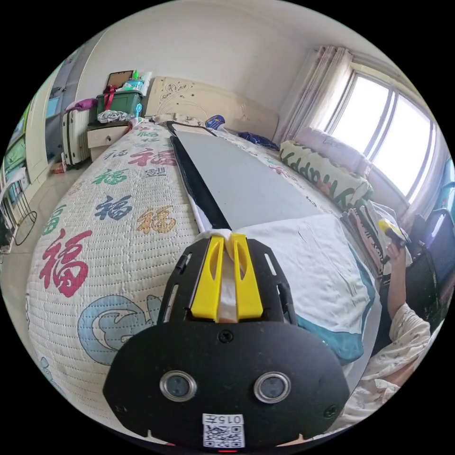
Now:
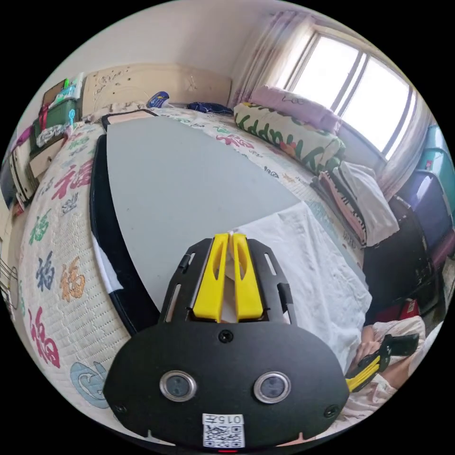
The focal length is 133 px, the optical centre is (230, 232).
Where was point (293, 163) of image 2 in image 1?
[327, 200]
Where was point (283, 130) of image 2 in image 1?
[321, 169]
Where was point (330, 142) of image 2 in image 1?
[360, 185]
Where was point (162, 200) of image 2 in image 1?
[244, 195]
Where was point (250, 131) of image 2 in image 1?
[293, 167]
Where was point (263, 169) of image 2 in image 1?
[306, 198]
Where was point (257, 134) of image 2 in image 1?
[298, 171]
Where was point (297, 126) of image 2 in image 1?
[333, 167]
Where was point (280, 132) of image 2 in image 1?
[319, 171]
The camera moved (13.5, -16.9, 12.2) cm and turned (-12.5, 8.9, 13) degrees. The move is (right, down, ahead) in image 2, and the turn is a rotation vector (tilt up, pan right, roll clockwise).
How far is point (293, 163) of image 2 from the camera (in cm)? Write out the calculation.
In image 1: (327, 200)
Lens distortion: too large to triangulate
Estimated depth ≈ 112.0 cm
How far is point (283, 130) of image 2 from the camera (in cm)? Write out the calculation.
In image 1: (321, 169)
Lens distortion: too large to triangulate
Estimated depth ≈ 115.8 cm
